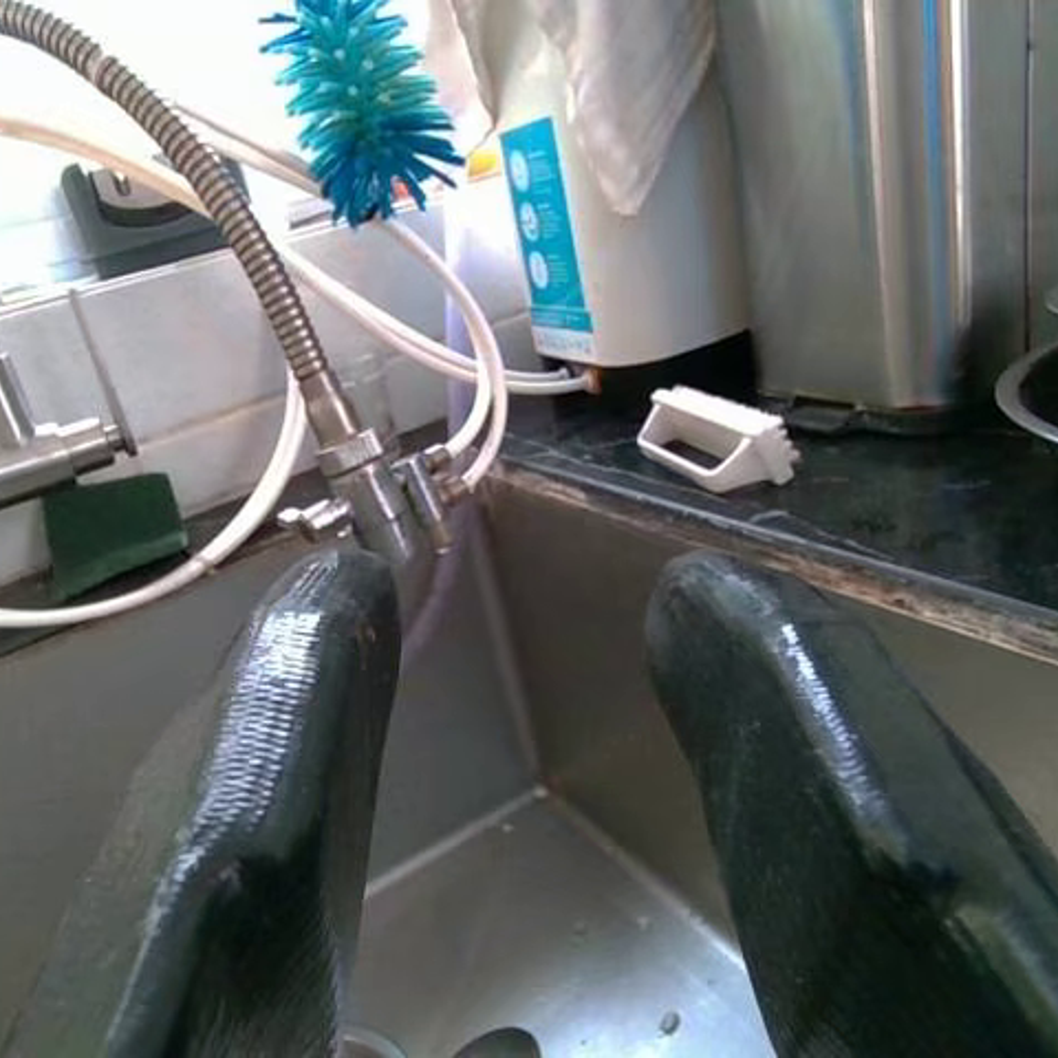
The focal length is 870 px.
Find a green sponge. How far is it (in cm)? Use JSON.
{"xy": [111, 534], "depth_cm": 41.6}
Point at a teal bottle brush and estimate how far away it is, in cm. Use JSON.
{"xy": [355, 100], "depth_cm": 31.1}
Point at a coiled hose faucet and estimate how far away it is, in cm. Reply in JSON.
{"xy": [336, 419], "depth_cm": 31.3}
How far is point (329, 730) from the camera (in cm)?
6.5
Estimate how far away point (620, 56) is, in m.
0.36
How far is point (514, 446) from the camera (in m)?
0.44
